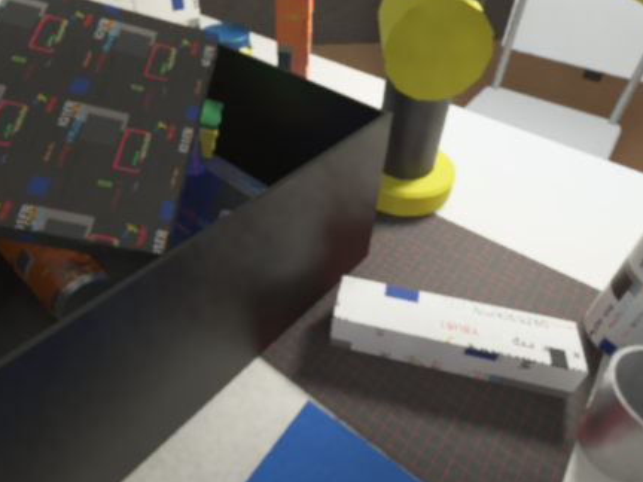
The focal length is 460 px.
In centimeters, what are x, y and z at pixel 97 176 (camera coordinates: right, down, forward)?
(-14.7, -4.2, 29.1)

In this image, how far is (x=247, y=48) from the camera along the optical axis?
23.26 inches

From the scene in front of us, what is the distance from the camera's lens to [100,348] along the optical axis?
24.2 cm

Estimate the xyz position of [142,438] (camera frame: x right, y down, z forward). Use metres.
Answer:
(-0.123, 0.133, 0.319)

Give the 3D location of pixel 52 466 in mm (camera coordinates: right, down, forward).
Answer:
(-150, 124, 260)

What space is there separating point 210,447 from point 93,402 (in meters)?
0.12

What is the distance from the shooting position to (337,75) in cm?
80.2

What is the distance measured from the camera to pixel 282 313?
39.5 centimetres

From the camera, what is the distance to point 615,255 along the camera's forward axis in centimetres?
51.6

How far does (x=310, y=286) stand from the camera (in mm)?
413

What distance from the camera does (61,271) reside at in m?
0.38

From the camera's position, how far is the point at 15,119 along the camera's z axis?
28.7 cm

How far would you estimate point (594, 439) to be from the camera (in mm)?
345

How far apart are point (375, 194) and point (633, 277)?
0.694ft
